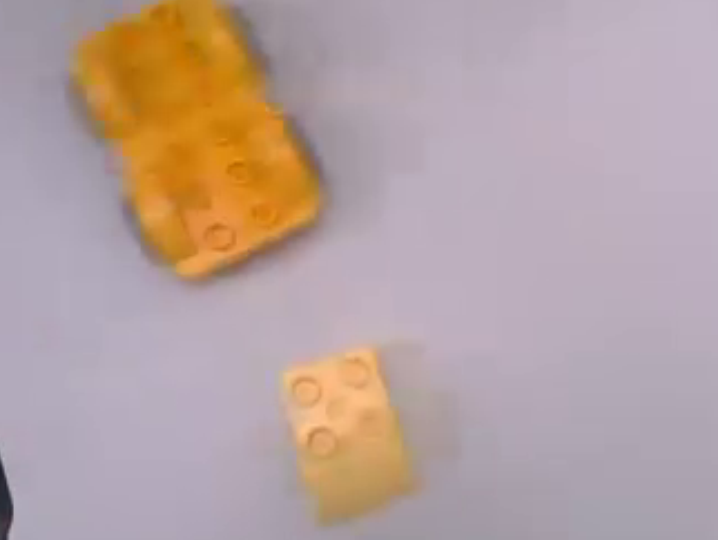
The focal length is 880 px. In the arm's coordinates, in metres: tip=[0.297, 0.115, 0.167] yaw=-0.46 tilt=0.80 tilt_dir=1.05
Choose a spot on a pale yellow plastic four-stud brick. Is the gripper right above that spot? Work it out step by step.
Pale yellow plastic four-stud brick: pixel (353, 463)
Where the gripper would land: (399, 465)
Error right in the picture ≈ -0.014 m
Error up in the picture ≈ 0.001 m
Picture right, in the arm's axes = (cos(yaw), sin(yaw)) = (cos(-0.46), sin(-0.46)) = (0.896, -0.444)
Picture up, in the arm's axes = (-sin(yaw), cos(yaw)) = (0.444, 0.896)
Move = error right × picture right + error up × picture up = -0.014 × (0.896, -0.444) + 0.001 × (0.444, 0.896) = (-0.012, 0.007) m
New position = tip + move = (0.297, 0.115) + (-0.012, 0.007) = (0.285, 0.122) m
Distance to move = √((-0.012)² + 0.007²) = 0.014 m
Lined up (within 0.02 m)? 0.014 < 0.02, so yes
